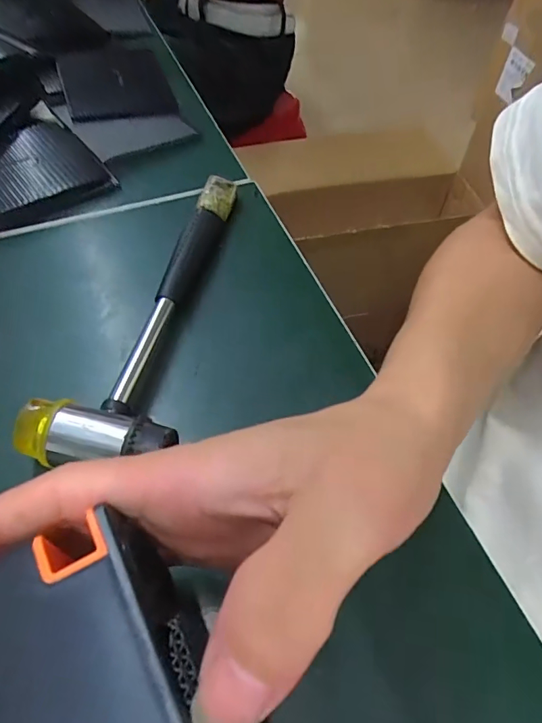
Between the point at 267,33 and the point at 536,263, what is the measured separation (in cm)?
75.9

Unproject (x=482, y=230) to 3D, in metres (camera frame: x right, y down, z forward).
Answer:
(0.141, -0.088, 0.325)

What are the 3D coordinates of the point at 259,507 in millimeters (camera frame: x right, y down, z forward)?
(-3, 41, 136)

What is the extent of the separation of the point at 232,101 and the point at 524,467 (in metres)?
0.942

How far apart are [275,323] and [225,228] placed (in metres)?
0.089

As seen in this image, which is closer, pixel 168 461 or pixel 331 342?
pixel 168 461

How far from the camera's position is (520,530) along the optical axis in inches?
14.83

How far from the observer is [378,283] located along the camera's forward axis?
2.134ft

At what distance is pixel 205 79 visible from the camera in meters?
0.956

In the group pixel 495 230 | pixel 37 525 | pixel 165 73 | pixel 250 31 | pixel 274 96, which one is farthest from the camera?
pixel 274 96

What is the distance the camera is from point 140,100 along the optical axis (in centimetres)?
45.9

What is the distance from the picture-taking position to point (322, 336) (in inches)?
12.82

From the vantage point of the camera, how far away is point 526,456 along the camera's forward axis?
375 mm

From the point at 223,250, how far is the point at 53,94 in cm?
26.5

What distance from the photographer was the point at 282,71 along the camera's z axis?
37.19 inches

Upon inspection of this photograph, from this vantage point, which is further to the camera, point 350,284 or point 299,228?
point 299,228

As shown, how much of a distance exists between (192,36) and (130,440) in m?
0.871

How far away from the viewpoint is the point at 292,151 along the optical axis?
975mm

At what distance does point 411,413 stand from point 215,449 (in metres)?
0.067

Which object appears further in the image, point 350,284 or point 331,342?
point 350,284

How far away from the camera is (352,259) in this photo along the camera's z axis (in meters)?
0.619

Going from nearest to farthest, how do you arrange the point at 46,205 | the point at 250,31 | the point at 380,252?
the point at 46,205 < the point at 380,252 < the point at 250,31

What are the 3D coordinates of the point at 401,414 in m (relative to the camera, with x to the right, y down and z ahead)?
(0.044, 0.018, 0.164)
